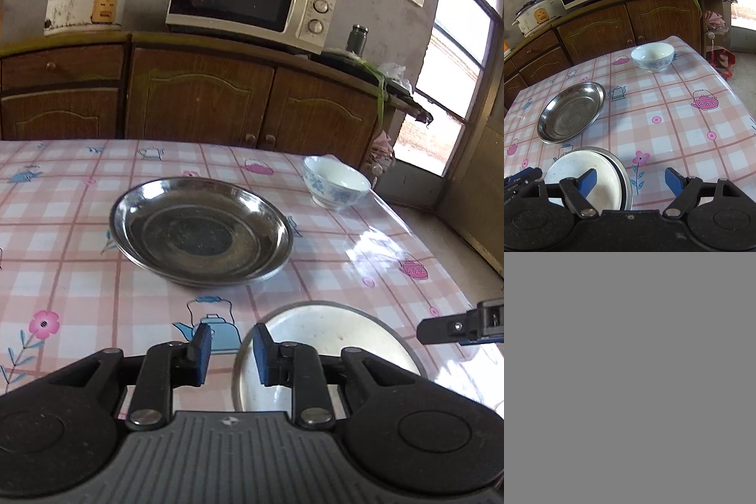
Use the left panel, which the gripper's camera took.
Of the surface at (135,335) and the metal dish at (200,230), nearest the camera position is the surface at (135,335).
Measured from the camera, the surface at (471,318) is 13.3 cm away.
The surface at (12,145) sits 42.2 cm from the camera.
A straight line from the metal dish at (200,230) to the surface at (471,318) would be 29.1 cm long.
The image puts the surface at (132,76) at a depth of 57.0 cm.
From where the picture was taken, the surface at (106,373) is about 7.4 cm away.
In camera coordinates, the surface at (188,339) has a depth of 22.9 cm.
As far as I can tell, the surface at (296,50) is 69.7 cm from the camera.
